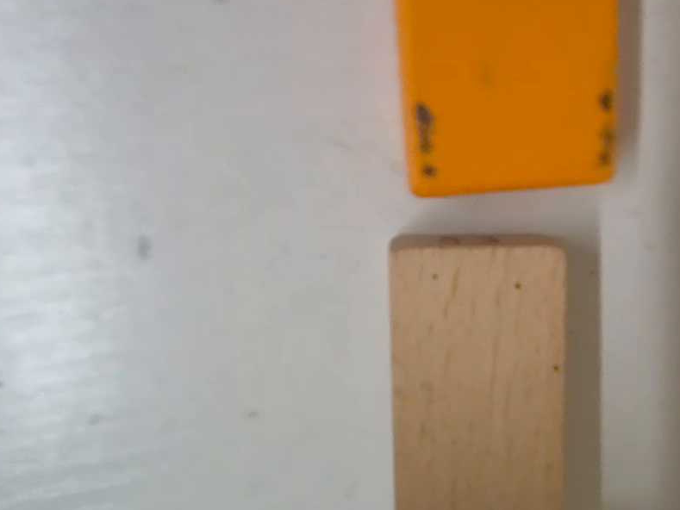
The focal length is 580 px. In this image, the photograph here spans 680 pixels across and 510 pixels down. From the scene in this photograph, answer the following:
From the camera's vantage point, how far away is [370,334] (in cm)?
9.8

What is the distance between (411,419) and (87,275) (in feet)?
0.171

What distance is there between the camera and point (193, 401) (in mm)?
101

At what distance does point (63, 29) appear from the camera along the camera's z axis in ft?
0.290

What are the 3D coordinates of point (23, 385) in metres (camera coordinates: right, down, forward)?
(-0.046, 0.019, 0.101)

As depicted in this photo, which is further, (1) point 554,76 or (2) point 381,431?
(2) point 381,431

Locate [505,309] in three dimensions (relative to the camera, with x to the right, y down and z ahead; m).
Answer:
(0.024, 0.007, 0.079)

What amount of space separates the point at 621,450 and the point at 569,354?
2.3 centimetres

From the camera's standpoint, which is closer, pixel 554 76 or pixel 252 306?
pixel 554 76

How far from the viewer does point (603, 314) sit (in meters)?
0.097

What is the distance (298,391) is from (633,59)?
7.5 cm

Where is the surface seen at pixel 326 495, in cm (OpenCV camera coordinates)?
(-0.1, 4.0, 10.5)

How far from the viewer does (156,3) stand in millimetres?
87

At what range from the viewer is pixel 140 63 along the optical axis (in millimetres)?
89

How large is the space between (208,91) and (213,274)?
0.083 feet

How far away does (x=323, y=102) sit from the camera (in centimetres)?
8.9

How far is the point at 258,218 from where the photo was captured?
9.3 centimetres

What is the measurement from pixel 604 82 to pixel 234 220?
5.7 centimetres

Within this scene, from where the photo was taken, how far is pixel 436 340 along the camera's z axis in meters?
0.080
